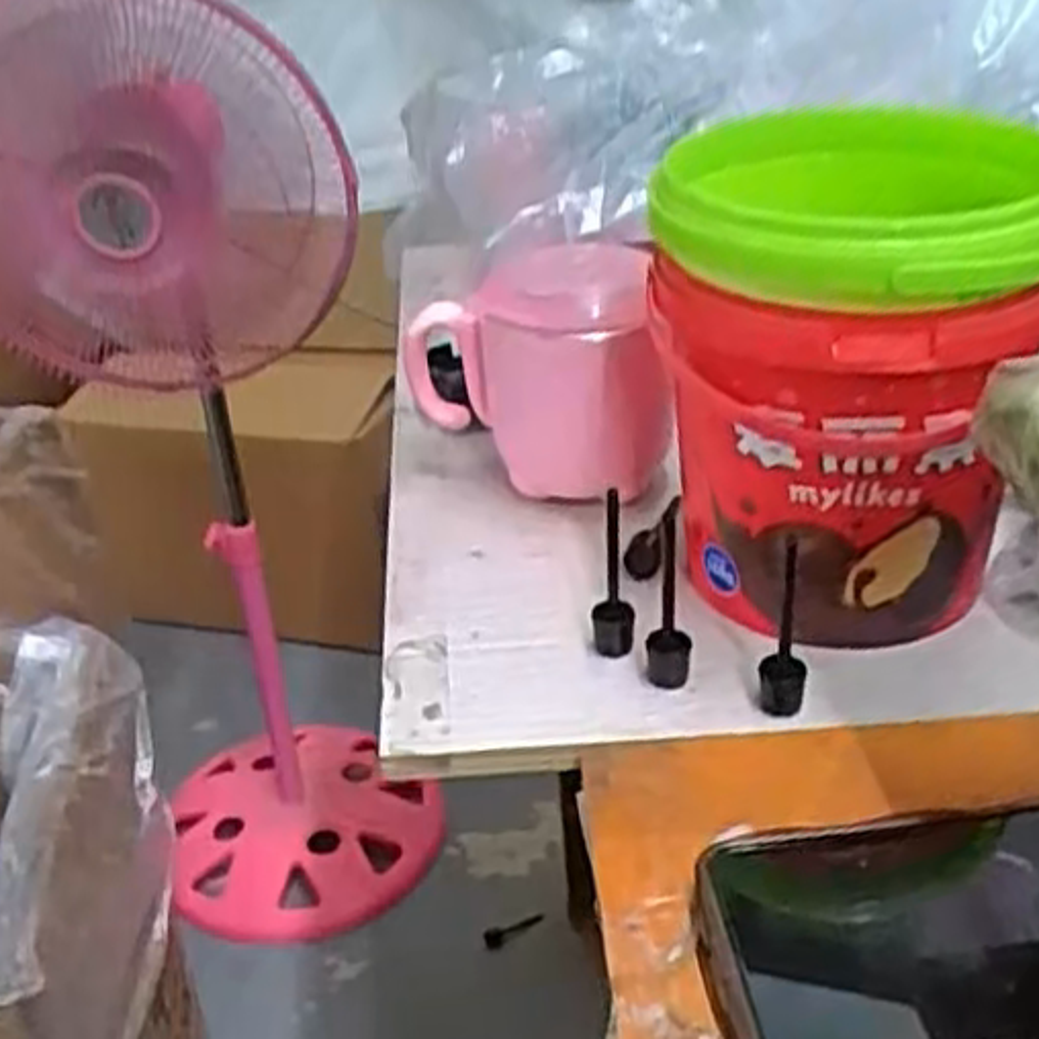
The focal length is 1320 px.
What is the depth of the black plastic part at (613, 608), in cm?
45.2
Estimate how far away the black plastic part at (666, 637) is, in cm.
43.8
